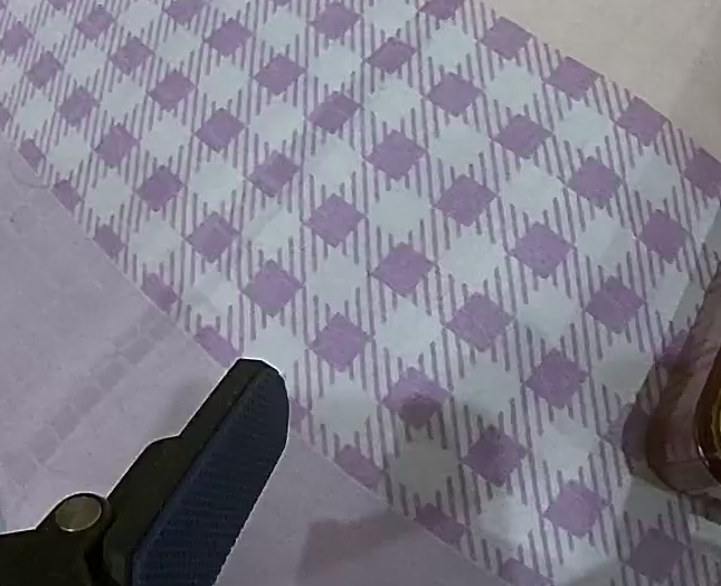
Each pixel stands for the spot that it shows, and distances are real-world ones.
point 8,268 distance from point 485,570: 17 centimetres.
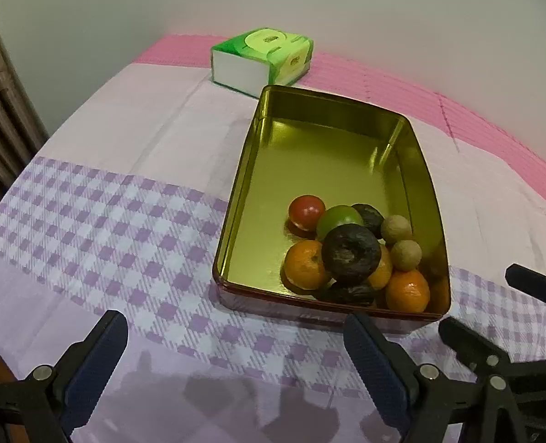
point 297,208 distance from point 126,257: 15 centimetres.
